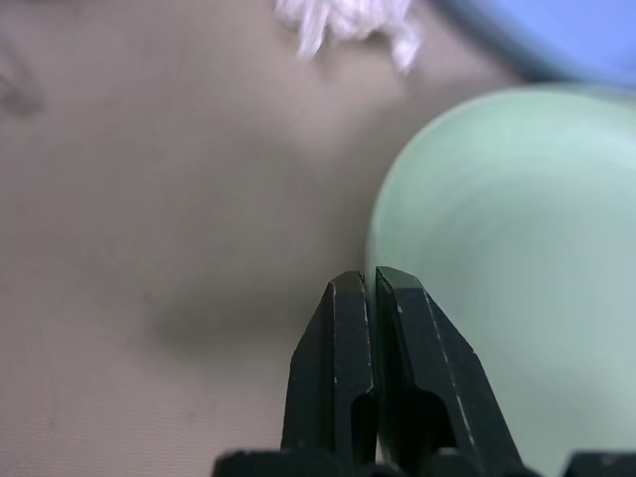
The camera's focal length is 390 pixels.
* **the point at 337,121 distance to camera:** 14 cm
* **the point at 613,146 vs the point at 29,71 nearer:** the point at 29,71
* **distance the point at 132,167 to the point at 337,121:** 7 cm
